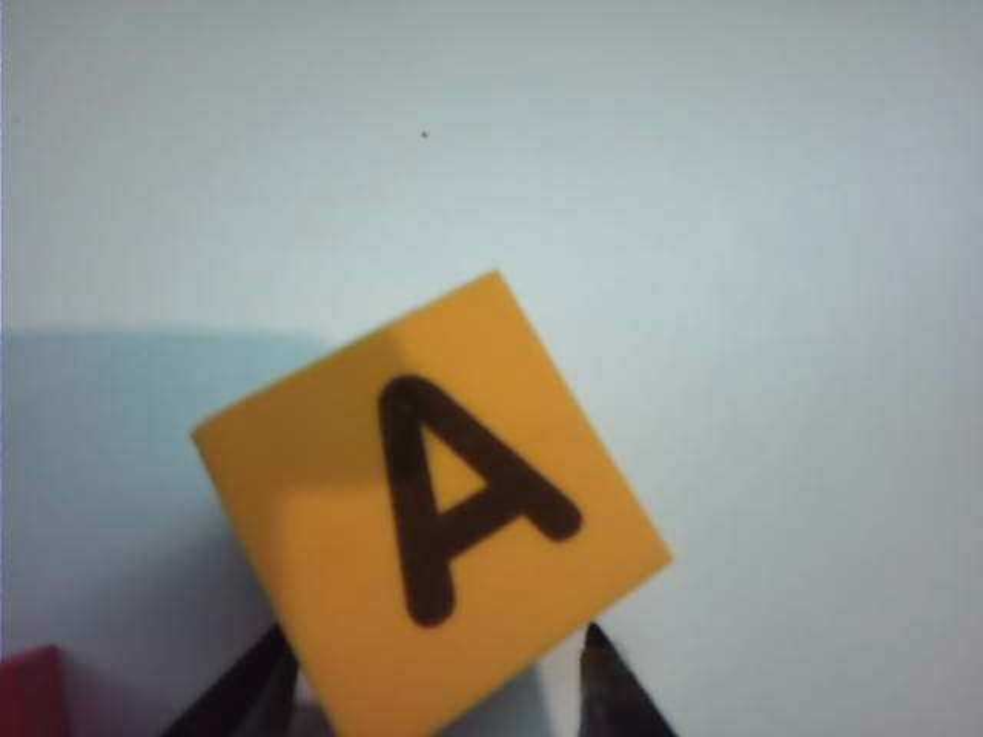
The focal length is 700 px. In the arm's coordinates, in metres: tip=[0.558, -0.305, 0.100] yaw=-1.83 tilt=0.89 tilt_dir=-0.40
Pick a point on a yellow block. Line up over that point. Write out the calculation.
Yellow block: at (427, 502)
Where the gripper would land: (436, 649)
Offset right in the picture ~ -0.003 m
Offset up in the picture ~ 0.017 m
Picture right, in the arm's axes = (cos(yaw), sin(yaw)) = (cos(-1.83), sin(-1.83)) = (-0.256, -0.967)
Picture up, in the arm's axes = (-sin(yaw), cos(yaw)) = (0.967, -0.256)
Move = offset right * picture right + offset up * picture up = -0.003 * (-0.256, -0.967) + 0.017 * (0.967, -0.256) = (0.017, -0.001) m
Target = tip + move = (0.558, -0.305) + (0.017, -0.001) = (0.575, -0.306) m
Distance to move = sqrt(0.017**2 + (-0.001)**2) = 0.017 m
Lined up already (within 0.02 m)? 0.017 < 0.02, so yes
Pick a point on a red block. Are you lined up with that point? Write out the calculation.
Red block: at (33, 694)
Where the gripper would land: (436, 649)
Offset right in the picture ~ -0.062 m
Offset up in the picture ~ -0.009 m
Picture right, in the arm's axes = (cos(yaw), sin(yaw)) = (cos(-1.83), sin(-1.83)) = (-0.256, -0.967)
Picture up, in the arm's axes = (-sin(yaw), cos(yaw)) = (0.967, -0.256)
Move = offset right * picture right + offset up * picture up = -0.062 * (-0.256, -0.967) + (-0.009) * (0.967, -0.256) = (0.007, 0.062) m
Target = tip + move = (0.558, -0.305) + (0.007, 0.062) = (0.565, -0.243) m
Distance to move = sqrt(0.007**2 + 0.062**2) = 0.062 m
Lined up (within 0.02 m)? 0.062 >= 0.02, so no
